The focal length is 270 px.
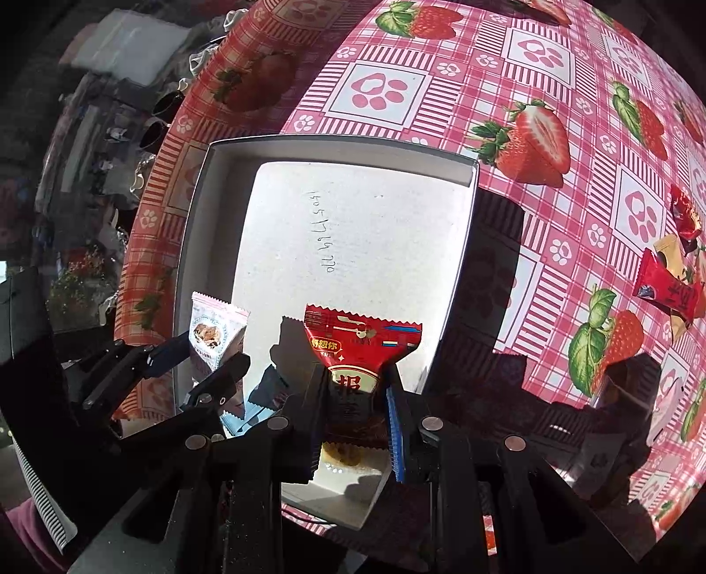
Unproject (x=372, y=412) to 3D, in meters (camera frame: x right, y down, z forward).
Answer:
(0.007, 0.042, 0.097)

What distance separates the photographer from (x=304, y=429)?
2.86 inches

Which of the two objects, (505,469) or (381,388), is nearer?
(505,469)

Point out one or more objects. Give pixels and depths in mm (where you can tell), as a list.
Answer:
- table (380,93)
- red snack packet (360,349): 104 mm

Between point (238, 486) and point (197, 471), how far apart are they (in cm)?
1.3

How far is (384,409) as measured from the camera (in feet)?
0.316

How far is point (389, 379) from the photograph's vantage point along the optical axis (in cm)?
9.9

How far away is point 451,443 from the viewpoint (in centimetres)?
6.3

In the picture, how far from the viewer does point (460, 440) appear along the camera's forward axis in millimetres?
64

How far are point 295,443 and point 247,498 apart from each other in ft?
0.079

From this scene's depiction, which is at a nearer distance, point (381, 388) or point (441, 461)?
point (441, 461)

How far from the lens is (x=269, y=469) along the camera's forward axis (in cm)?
5.5

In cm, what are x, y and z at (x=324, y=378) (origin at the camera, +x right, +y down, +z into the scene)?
(-1.1, 2.8, 9.8)

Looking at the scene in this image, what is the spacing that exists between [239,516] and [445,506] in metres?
0.044

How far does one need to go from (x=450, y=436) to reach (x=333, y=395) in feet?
0.153

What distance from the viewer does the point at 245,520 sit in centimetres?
3.9

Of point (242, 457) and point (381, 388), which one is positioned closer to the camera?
point (242, 457)

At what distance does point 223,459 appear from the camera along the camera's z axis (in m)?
0.060
